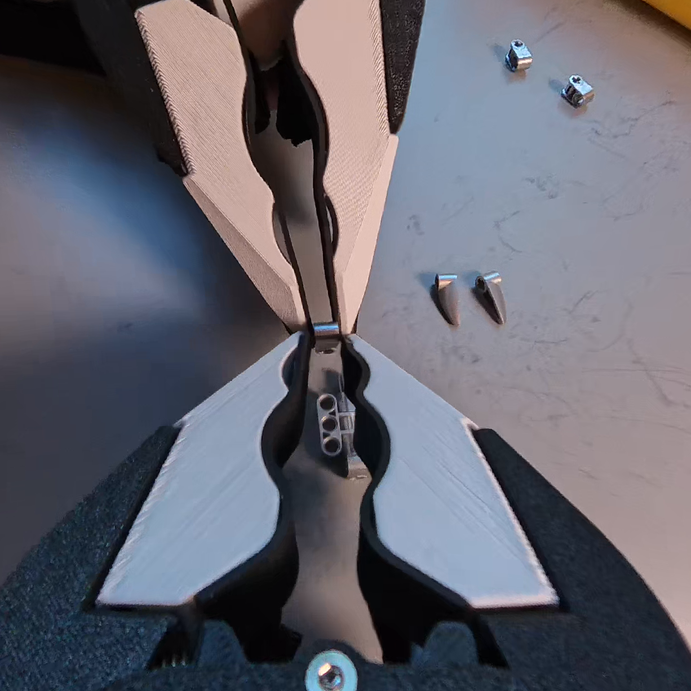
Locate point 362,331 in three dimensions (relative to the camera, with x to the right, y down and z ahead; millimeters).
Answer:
(7, -5, 189)

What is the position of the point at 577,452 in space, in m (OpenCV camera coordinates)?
(0.089, 0.042, 0.175)

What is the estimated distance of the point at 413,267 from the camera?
0.20 metres

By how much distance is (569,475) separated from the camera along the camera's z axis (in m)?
0.17

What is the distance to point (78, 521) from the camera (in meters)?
0.07

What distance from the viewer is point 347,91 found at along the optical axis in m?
0.14

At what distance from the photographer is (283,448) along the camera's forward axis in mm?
104

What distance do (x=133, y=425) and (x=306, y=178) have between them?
0.14m

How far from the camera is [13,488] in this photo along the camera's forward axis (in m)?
0.15

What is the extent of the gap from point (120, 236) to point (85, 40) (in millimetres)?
110

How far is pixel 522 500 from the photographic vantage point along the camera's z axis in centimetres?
7.9

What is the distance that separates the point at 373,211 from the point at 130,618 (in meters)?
0.12

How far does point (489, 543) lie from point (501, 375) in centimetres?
12.4

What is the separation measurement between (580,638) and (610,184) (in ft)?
0.77

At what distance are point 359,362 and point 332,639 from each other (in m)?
0.09

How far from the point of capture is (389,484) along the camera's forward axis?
81mm

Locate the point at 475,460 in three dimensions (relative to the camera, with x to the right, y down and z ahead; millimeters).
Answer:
(25, 23, 88)

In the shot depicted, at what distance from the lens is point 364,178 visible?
5.57 inches
